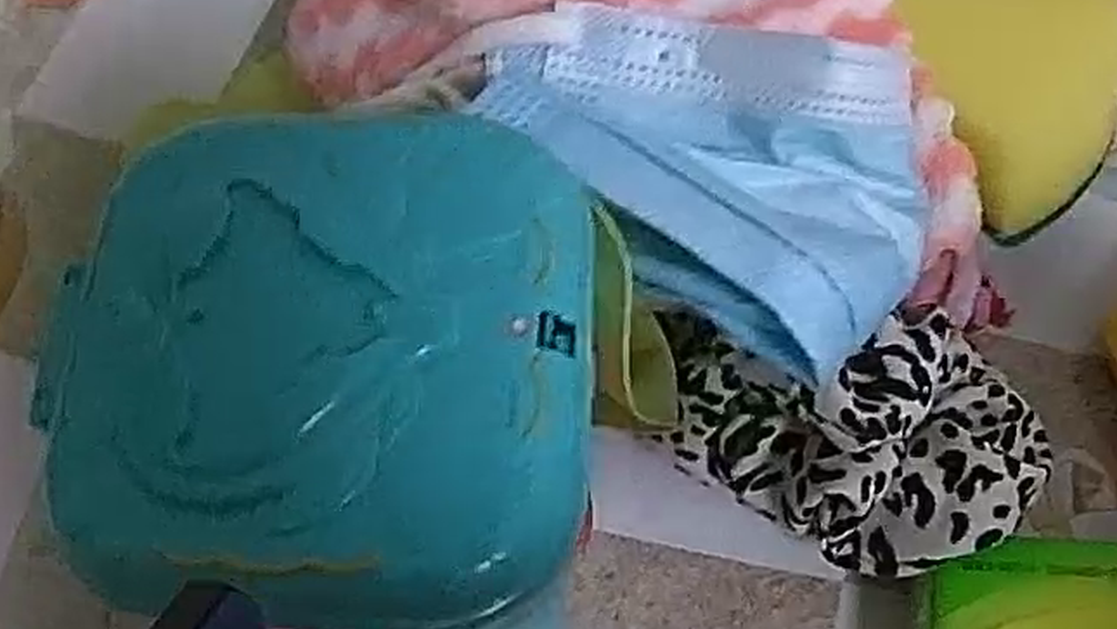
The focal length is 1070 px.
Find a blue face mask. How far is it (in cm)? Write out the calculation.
Pixel: (752, 174)
Endpoints: (598, 5), (910, 285)
Size in pixels = sqrt((910 - 598)^2 + (285 - 5)^2) = 419 px
True size: about 8.1 cm
Distance = focal length * true size / size in pixels = 1070 * 8.1 / 419 = 20.7 cm
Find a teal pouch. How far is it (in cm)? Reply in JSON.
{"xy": [319, 364], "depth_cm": 13.9}
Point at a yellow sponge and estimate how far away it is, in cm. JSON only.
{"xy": [1012, 87], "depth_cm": 22.3}
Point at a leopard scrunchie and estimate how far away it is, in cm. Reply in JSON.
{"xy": [873, 434], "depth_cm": 18.8}
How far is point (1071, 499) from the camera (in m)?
0.23
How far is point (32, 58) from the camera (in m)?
0.26
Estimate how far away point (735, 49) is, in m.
0.20
